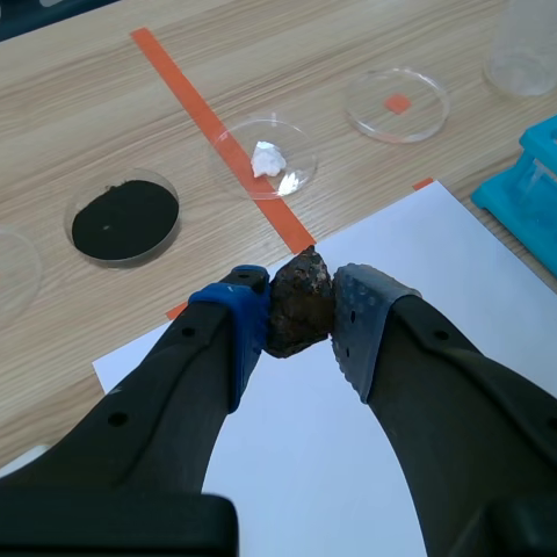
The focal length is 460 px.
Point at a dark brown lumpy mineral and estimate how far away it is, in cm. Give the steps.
Location: (301, 310)
Edges: (270, 300), (333, 304)
Size in pixels = √((333 − 270)² + (304 − 300)²) = 63 px
Physical size ≈ 2.0 cm
Depth = focal length × physical size ÷ size in pixels = 460 × 2.0 ÷ 63 = 14.6 cm
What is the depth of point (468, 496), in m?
0.087
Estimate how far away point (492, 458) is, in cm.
8.1
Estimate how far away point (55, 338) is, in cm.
30.4
